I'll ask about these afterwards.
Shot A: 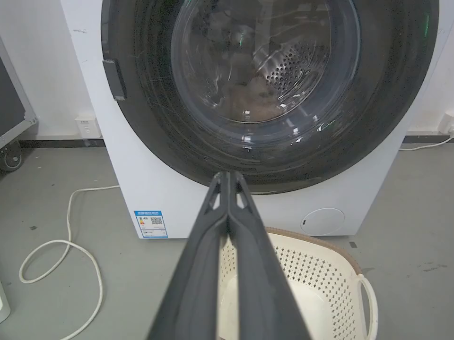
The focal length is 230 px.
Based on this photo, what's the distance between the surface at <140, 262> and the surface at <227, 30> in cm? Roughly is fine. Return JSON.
{"answer_cm": 59}
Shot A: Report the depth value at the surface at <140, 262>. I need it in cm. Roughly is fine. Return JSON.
{"answer_cm": 63}
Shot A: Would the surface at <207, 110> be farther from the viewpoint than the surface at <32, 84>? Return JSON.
{"answer": false}
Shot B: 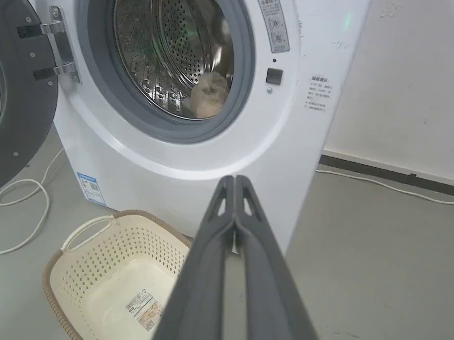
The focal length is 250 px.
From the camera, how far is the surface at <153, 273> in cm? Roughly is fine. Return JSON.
{"answer_cm": 62}
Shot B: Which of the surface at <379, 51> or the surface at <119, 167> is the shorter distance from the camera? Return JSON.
{"answer": "surface at <119, 167>"}
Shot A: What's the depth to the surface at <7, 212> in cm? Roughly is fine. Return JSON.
{"answer_cm": 80}
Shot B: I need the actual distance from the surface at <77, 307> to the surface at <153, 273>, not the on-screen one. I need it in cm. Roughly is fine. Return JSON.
{"answer_cm": 17}
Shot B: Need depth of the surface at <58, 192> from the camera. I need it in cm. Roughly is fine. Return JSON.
{"answer_cm": 84}
